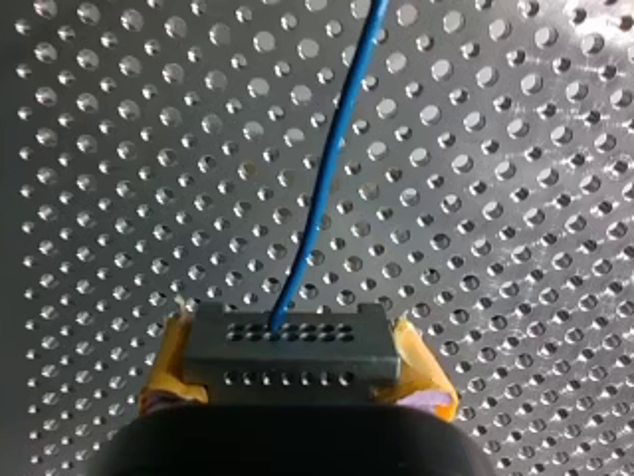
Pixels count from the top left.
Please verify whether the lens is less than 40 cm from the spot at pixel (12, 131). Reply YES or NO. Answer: YES
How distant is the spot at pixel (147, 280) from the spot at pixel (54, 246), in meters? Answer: 0.052
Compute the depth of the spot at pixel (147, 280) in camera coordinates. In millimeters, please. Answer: 317
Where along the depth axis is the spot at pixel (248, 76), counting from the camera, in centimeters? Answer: 27.5
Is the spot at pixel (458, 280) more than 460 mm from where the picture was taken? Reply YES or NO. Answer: NO
